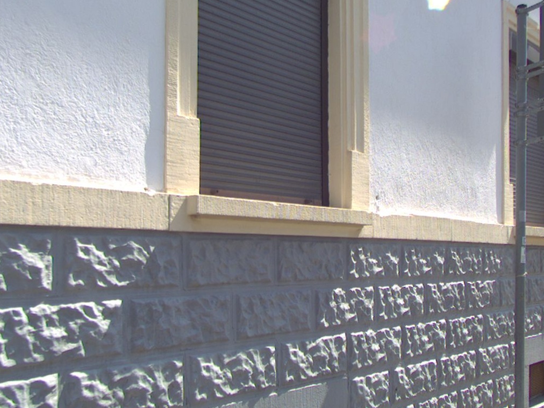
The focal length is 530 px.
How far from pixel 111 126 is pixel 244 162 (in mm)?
712

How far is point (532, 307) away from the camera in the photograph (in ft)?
14.2

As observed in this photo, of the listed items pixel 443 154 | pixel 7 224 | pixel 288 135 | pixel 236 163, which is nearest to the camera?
pixel 7 224

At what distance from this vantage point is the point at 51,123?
6.21 feet

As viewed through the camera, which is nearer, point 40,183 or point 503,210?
point 40,183

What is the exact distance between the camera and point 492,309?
3895mm

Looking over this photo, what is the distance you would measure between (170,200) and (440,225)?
2035mm

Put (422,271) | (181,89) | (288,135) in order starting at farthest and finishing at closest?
(422,271), (288,135), (181,89)

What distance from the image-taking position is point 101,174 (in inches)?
77.0

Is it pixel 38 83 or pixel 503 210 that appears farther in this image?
pixel 503 210

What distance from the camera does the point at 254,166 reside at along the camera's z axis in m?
2.62

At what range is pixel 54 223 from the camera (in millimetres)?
1797

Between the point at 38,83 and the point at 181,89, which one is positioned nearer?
the point at 38,83

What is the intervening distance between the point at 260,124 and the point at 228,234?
62 cm

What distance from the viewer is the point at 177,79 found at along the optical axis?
2.23 meters

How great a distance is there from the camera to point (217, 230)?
2.28 meters

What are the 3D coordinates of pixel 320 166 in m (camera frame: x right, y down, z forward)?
(0.26, -0.19, 2.95)

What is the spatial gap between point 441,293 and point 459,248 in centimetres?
40

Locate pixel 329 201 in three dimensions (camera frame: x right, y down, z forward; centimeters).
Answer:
(32, -1, 297)

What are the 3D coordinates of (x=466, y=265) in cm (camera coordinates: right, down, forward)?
(133, 41, 370)

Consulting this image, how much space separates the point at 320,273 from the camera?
8.86 ft

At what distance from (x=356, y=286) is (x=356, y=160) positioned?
2.17ft

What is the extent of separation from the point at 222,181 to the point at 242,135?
0.83 feet
